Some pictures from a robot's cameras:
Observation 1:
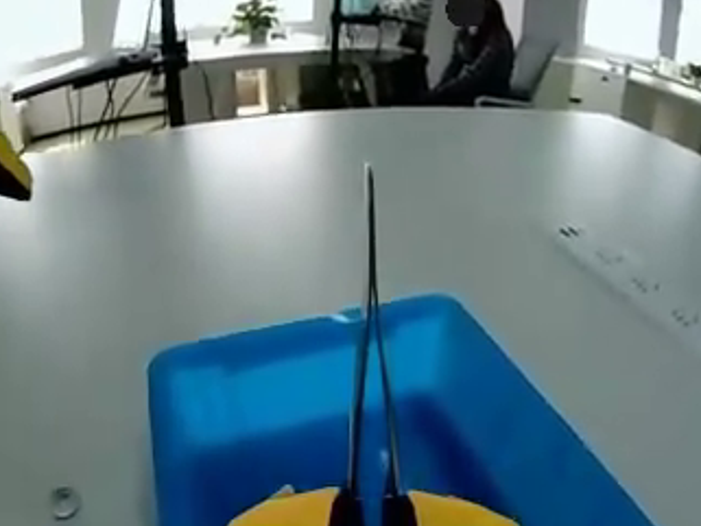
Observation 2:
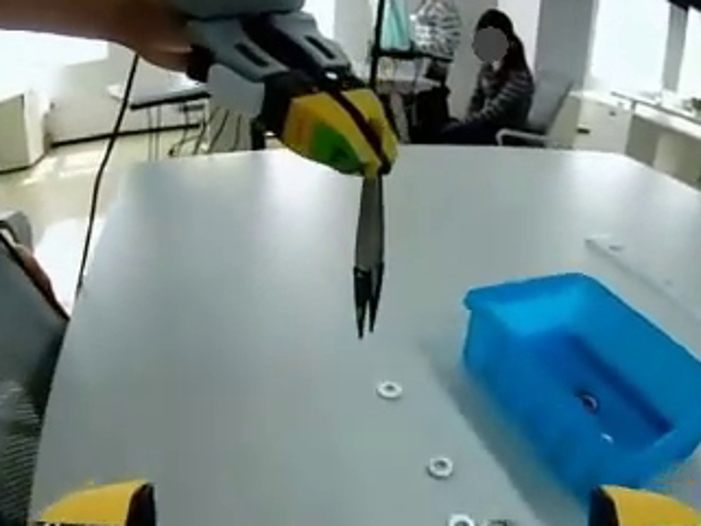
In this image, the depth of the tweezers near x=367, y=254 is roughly 8.7 in.
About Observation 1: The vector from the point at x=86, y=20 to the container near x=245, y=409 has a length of 179.7 in.
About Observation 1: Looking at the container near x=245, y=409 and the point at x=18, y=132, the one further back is the point at x=18, y=132.
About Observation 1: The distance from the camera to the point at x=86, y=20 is 130.1 in.
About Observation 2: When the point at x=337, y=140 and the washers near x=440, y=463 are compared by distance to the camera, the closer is the point at x=337, y=140.
